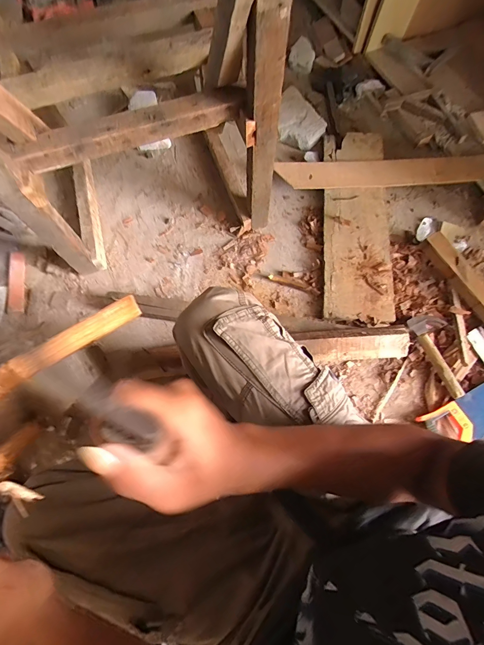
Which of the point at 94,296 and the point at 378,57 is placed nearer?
the point at 94,296

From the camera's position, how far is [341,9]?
4.098 feet

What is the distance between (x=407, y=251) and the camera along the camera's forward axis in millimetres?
921

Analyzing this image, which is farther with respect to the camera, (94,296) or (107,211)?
(107,211)

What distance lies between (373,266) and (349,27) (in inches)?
41.95

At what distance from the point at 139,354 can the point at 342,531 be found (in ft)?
1.81

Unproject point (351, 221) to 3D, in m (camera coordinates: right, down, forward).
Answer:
(0.323, -0.296, 0.945)

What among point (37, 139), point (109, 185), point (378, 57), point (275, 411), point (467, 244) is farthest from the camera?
point (378, 57)

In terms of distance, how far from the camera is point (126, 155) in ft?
3.55

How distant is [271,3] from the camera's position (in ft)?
1.58

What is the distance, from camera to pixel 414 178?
3.316 ft

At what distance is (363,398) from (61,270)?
91.2 centimetres

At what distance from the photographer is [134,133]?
64.9cm

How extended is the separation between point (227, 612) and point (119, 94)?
4.934ft

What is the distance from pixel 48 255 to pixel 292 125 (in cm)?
87.5

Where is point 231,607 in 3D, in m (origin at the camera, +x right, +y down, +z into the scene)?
(-0.013, 0.348, 0.392)

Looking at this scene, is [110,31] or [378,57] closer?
[110,31]

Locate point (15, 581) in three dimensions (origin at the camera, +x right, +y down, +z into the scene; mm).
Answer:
(-116, 132, 164)

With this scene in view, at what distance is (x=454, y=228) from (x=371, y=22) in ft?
2.71

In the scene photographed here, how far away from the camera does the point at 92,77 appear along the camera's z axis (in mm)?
703

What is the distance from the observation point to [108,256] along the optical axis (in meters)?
0.96

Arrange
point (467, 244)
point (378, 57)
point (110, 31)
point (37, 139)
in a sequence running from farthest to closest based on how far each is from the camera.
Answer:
point (378, 57) > point (467, 244) > point (110, 31) > point (37, 139)

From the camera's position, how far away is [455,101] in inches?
46.12
